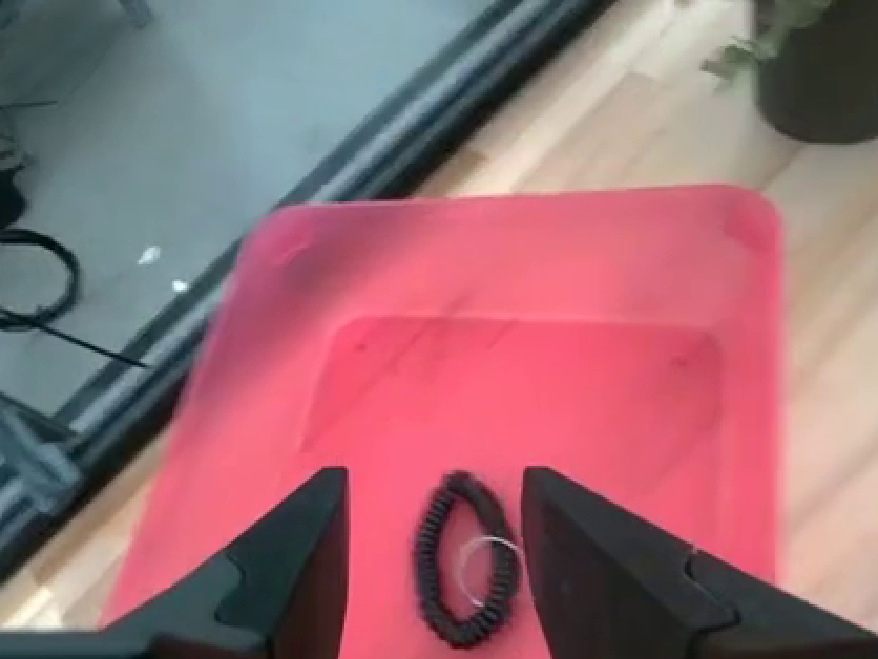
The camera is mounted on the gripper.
to get to the black spring keychain @ <467, 630>, which way does the gripper go and how far on each axis
(1) 21 millimeters to the left, 107 millimeters up, 97 millimeters forward
(2) 21 millimeters to the right, 107 millimeters up, 97 millimeters forward
(3) 21 millimeters to the left, 107 millimeters down, 97 millimeters forward
(4) 21 millimeters to the right, 107 millimeters down, 97 millimeters forward
-> 4
How far left or right should I steer the arm to line up with the pink tray @ <486, 336>?
(1) 36 millimeters to the left
(2) 36 millimeters to the right
-> 2
Would a 100 millimeters advance of the TCP along its approach vector fall short of the pink tray @ <486, 336>?
(1) No
(2) Yes
-> 2
